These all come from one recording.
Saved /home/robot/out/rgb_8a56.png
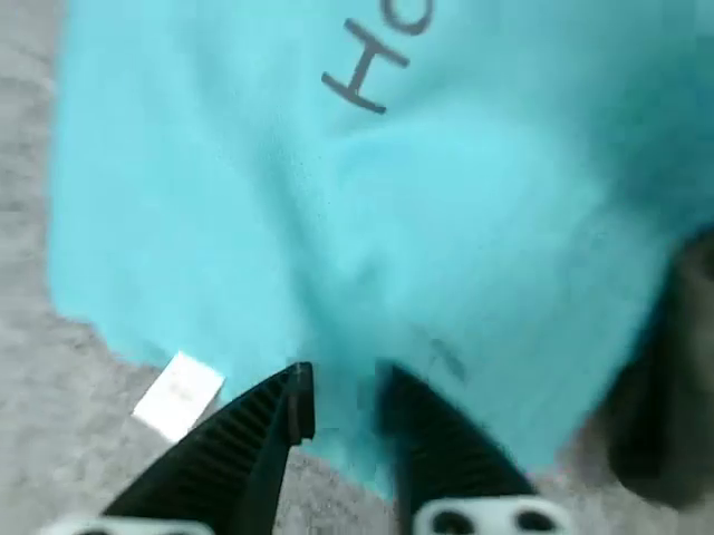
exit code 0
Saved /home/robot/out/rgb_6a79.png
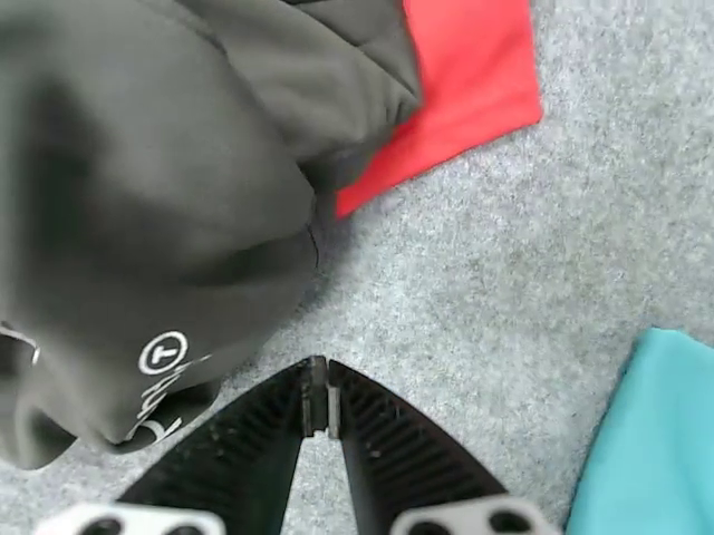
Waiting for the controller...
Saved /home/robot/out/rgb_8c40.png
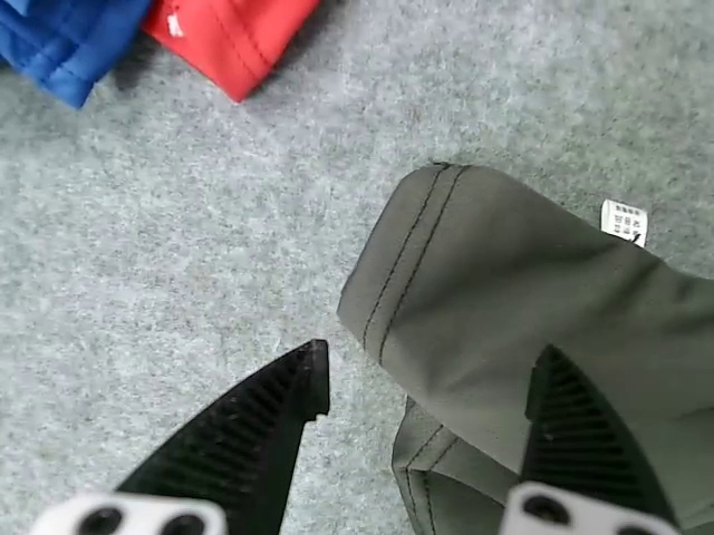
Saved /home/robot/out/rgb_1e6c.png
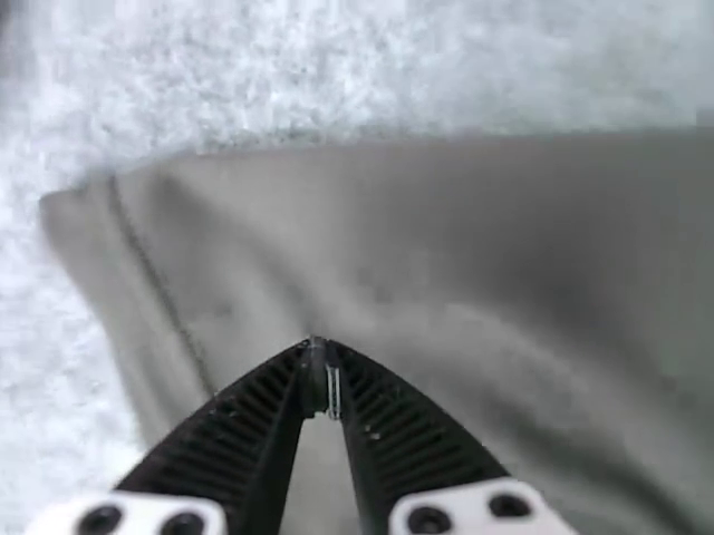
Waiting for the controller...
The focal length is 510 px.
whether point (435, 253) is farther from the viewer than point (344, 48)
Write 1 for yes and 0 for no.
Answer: 1
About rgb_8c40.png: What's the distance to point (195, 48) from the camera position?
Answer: Roughly 5.4 in.
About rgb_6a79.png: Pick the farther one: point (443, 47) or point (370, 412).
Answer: My answer is point (443, 47).
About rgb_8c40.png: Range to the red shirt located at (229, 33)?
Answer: Depth: 5.5 in.
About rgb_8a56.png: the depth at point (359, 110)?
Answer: I'd say 4.3 in.
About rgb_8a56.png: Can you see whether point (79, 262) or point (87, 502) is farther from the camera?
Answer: Point (87, 502) is the farther one.
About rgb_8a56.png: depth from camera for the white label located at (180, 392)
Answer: Approximately 5.9 in.
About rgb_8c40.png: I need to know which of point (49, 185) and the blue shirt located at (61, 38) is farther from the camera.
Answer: point (49, 185)
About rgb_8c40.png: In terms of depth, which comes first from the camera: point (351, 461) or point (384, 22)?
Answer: Point (384, 22) is closest.
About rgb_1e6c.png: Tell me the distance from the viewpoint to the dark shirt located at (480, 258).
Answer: That's 5.3 in.
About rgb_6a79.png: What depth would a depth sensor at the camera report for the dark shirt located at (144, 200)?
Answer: Roughly 4.6 in from the viewpoint.
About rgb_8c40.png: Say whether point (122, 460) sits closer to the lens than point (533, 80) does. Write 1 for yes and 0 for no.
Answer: 0
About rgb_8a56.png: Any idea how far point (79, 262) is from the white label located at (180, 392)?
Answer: Roughly 1.8 in.
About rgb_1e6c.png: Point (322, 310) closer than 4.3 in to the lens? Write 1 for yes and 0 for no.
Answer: 0
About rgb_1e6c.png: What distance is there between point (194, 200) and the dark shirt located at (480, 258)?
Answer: Approximately 3.0 in.
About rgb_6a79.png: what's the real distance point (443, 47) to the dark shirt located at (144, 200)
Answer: About 4.4 in.
